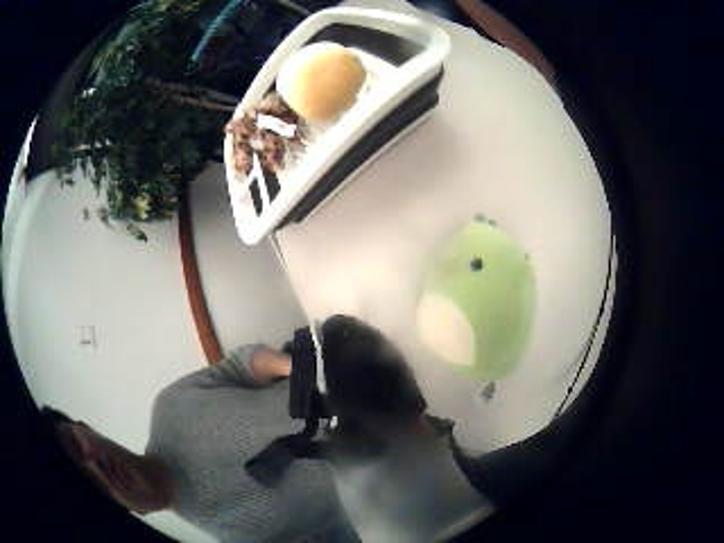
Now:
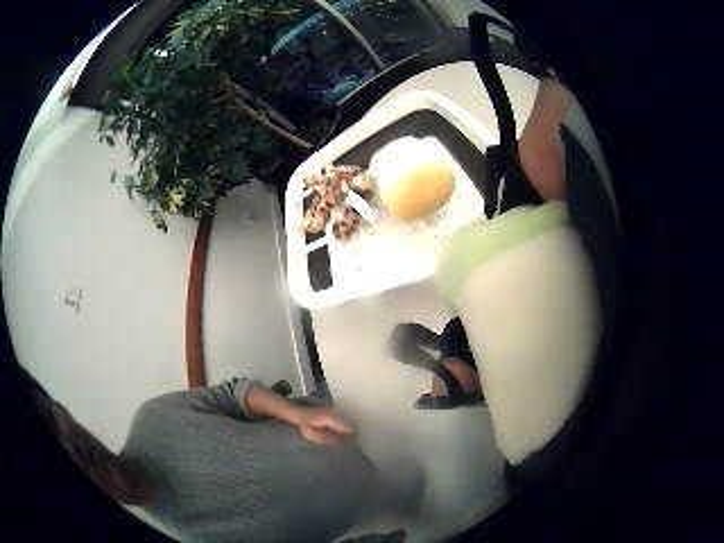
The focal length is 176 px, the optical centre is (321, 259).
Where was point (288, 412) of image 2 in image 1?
[285, 362]
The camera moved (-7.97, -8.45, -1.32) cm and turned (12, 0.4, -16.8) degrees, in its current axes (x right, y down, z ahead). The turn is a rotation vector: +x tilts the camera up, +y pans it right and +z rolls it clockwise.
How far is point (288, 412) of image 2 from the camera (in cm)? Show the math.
Match in image 1: (285, 362)
Lens distortion: too large to triangulate
Depth ~ 31.0 cm
